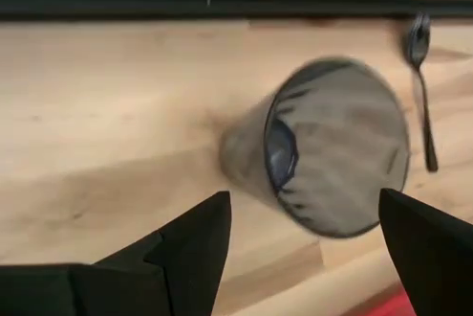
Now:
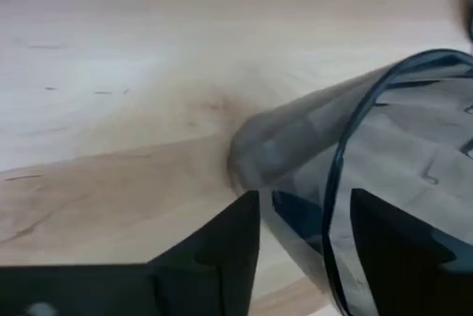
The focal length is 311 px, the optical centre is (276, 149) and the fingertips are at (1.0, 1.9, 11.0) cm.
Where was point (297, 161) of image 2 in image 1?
[253, 159]
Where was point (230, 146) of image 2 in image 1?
[221, 151]
